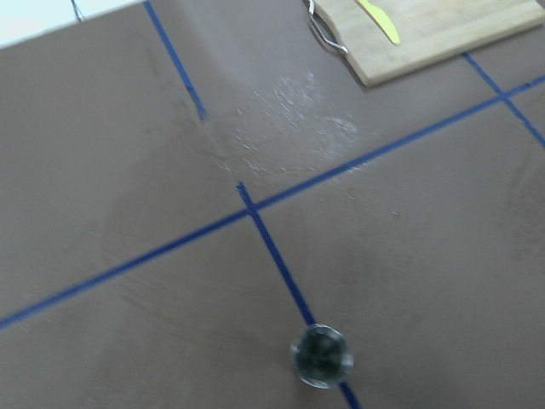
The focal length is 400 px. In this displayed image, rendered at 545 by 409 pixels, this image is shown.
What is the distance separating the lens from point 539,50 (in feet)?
1.969

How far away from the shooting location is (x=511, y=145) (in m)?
0.534

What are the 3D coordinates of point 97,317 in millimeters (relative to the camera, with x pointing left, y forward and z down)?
(196, 441, 123)

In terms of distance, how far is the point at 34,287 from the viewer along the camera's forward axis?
454 millimetres

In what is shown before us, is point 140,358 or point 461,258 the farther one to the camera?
point 461,258

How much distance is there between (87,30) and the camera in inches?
23.90

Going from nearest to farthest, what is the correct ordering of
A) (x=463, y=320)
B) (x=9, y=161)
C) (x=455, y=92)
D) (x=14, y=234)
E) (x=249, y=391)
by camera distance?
(x=249, y=391), (x=463, y=320), (x=14, y=234), (x=9, y=161), (x=455, y=92)

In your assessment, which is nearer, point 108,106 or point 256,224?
point 256,224

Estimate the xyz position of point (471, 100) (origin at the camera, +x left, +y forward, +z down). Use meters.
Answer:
(-0.282, 0.562, -0.152)

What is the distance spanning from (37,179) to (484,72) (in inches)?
25.22

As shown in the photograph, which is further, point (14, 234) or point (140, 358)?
point (14, 234)

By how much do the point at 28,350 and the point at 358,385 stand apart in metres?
0.356

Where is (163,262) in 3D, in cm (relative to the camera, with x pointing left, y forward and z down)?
(12.8, 46.7, 6.5)

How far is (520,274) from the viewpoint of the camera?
464 millimetres

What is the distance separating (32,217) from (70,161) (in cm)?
8.5

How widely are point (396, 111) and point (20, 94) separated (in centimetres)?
53.1

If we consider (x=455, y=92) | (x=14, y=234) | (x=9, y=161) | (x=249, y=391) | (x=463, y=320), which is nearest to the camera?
(x=249, y=391)

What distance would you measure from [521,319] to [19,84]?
72.2cm

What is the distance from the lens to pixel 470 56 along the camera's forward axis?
0.594 meters

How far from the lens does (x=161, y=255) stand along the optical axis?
0.470 metres

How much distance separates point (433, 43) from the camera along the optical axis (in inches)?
22.90

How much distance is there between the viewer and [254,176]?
512 mm

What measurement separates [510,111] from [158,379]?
57.1 centimetres
